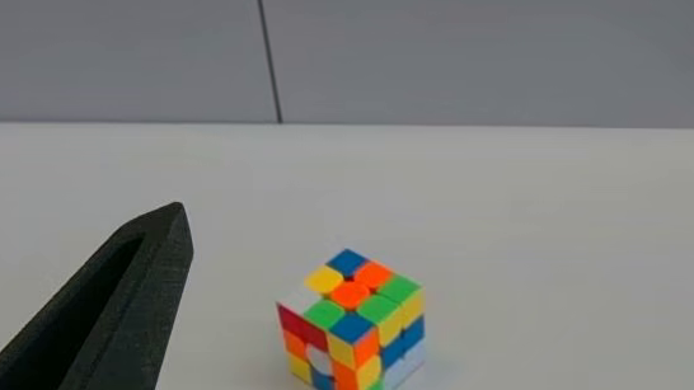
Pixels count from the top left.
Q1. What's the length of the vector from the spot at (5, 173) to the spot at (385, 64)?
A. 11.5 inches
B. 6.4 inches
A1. A

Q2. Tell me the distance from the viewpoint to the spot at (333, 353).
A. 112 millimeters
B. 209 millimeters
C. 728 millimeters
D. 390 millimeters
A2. D

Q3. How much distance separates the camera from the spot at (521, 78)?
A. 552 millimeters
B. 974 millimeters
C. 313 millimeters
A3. A

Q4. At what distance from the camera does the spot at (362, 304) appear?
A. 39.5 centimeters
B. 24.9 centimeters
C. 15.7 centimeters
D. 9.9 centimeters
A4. A

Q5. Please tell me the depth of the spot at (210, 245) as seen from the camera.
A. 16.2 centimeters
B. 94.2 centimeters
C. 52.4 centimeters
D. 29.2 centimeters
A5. C

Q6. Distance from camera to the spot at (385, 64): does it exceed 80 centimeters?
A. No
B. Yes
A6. A

